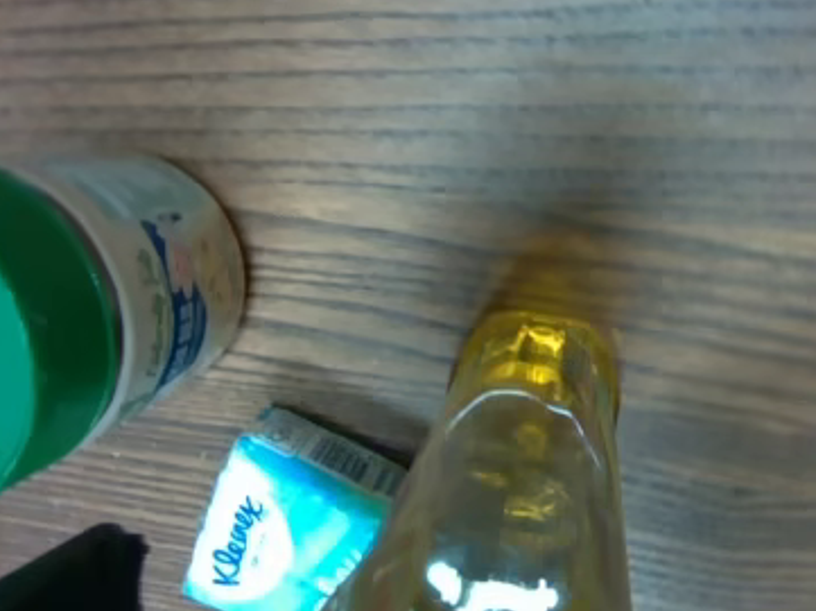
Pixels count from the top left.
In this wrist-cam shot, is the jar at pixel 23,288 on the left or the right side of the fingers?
Left, as far as I can tell.
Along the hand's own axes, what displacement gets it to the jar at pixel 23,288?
You'd move 8.4 centimeters to the left, 2.0 centimeters up and 4.2 centimeters forward.
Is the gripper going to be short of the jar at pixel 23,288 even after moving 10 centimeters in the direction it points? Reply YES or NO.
NO.
